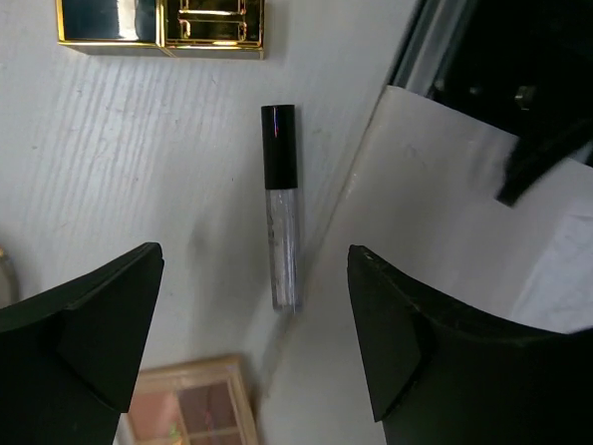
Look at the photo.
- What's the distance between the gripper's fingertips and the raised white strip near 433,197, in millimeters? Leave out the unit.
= 83
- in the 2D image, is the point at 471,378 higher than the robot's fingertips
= no
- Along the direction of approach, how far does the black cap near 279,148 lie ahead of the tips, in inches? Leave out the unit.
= 1.4
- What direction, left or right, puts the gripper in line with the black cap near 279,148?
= right
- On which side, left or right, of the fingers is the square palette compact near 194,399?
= left
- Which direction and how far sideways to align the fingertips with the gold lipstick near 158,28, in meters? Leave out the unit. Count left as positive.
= +0.033
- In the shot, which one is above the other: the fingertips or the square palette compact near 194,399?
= the fingertips
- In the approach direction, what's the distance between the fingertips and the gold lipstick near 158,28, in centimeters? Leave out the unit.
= 5.4
